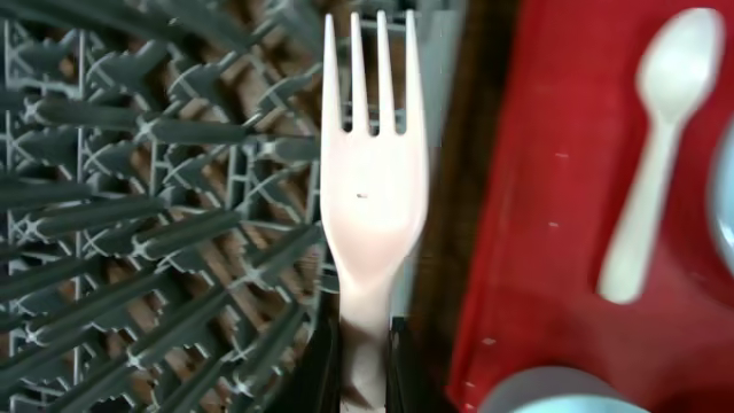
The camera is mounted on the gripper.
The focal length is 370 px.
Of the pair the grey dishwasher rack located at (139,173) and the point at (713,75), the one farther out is the grey dishwasher rack located at (139,173).
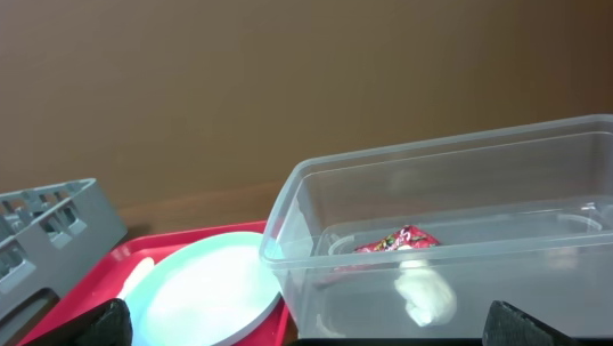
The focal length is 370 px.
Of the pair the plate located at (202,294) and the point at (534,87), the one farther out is the point at (534,87).
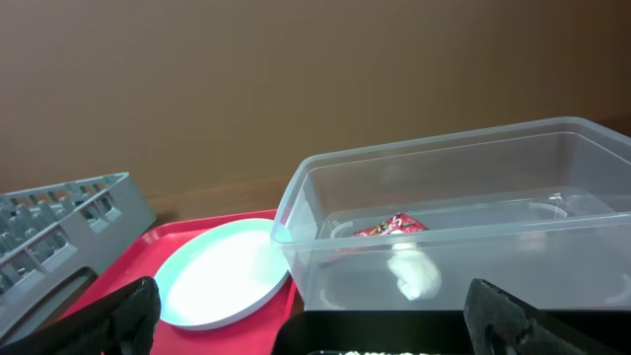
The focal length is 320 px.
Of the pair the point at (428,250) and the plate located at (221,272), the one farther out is the plate located at (221,272).
